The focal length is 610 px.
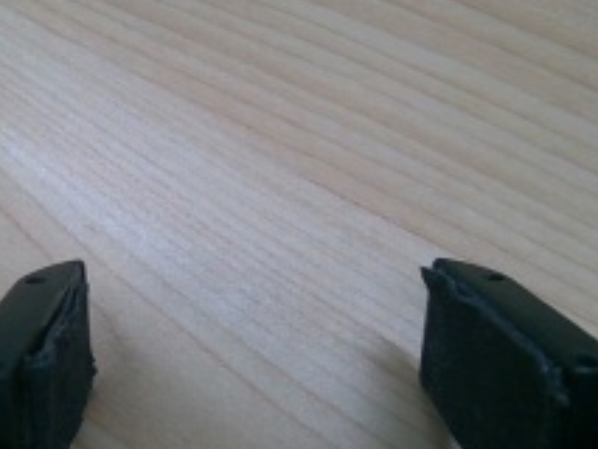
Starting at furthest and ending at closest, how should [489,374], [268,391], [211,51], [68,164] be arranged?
1. [211,51]
2. [68,164]
3. [268,391]
4. [489,374]

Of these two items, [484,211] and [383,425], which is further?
[484,211]

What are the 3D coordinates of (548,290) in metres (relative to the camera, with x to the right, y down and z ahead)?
(0.049, 0.014, 0.131)

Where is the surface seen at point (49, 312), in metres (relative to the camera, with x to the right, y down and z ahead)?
(-0.031, 0.011, 0.072)

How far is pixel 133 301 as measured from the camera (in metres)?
0.114

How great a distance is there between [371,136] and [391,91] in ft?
0.052

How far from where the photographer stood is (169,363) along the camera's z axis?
0.357 ft

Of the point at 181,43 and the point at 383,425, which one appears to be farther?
the point at 181,43

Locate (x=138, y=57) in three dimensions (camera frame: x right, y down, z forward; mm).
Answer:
(-40, -42, 152)

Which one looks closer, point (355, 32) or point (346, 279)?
point (346, 279)

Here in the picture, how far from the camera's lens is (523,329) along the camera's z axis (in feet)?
0.243

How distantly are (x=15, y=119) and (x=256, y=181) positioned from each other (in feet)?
0.191

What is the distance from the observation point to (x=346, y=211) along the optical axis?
0.134m

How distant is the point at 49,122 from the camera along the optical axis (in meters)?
0.136

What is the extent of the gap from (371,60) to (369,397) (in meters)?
0.088

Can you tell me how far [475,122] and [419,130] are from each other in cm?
1.4

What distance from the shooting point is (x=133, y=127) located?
0.139 metres

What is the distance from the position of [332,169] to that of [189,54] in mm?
49

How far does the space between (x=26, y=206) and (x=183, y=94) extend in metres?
0.047

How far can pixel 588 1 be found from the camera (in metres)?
0.185

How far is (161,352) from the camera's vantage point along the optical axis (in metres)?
0.110

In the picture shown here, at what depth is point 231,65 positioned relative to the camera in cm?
15.4

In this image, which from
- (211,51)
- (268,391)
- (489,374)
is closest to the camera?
(489,374)
